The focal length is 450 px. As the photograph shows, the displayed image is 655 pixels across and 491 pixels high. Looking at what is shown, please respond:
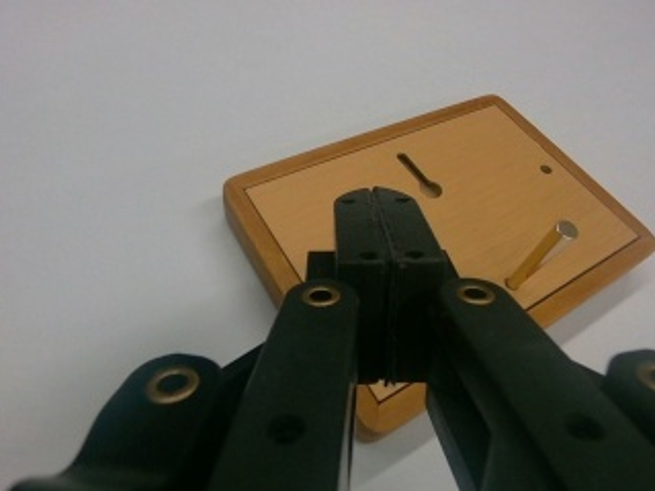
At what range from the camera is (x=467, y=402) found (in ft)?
0.225

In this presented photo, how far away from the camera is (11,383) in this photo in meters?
0.158

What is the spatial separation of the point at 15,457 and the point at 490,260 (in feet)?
0.612

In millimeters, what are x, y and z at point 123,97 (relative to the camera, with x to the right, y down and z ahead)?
(-113, -83, 251)

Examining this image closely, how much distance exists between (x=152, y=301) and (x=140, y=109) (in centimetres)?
12.2

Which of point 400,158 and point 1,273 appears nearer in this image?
point 1,273

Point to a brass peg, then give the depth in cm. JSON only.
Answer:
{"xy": [541, 252], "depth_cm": 15.9}

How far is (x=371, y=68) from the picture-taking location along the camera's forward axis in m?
0.300

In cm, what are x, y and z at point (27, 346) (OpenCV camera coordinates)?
(-11.0, 3.7, 16.6)

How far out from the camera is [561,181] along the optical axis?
225 mm

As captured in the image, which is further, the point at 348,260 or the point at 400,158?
the point at 400,158

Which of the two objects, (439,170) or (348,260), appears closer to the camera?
(348,260)

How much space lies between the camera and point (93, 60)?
26.6 centimetres

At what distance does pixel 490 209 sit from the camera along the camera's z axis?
0.207 meters

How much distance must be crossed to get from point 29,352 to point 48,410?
0.024 m

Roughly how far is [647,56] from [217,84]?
364 mm

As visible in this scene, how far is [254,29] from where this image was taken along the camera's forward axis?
30.8cm

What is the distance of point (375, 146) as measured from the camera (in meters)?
0.221
